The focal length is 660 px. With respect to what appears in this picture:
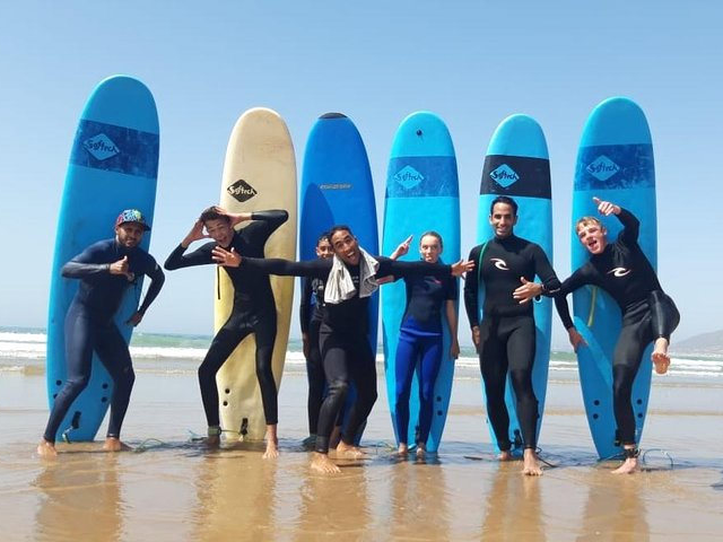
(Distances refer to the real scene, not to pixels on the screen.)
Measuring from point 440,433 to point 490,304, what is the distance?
42.4 inches

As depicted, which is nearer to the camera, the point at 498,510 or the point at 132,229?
the point at 498,510

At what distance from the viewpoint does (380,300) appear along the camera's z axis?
529 centimetres

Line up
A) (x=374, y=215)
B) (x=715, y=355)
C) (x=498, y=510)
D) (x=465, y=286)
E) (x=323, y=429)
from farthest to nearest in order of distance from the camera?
(x=715, y=355) > (x=374, y=215) > (x=465, y=286) > (x=323, y=429) > (x=498, y=510)

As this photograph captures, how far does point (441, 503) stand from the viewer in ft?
9.94

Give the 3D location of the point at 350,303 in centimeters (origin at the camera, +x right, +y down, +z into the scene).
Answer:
(-6, 19, 395)

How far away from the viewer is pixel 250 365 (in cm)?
500

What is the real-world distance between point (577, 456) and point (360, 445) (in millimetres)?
1568

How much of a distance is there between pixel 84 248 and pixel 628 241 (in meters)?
3.89

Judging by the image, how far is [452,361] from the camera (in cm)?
485

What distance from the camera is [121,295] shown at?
4.66m

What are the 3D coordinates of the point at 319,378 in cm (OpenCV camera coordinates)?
(-29, 75, 454)

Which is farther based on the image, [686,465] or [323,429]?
[686,465]

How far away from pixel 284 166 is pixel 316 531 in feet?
11.2

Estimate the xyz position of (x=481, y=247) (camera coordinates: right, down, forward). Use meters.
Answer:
(0.81, -0.16, 4.41)

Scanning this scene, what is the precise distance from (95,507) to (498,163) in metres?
3.66

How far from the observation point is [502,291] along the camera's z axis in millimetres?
4213

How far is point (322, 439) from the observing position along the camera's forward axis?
373 cm

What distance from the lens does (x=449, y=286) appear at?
4565 millimetres

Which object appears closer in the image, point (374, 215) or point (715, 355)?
point (374, 215)

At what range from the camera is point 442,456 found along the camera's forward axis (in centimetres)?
443

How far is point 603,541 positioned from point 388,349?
272cm

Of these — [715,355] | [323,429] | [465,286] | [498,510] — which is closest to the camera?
[498,510]
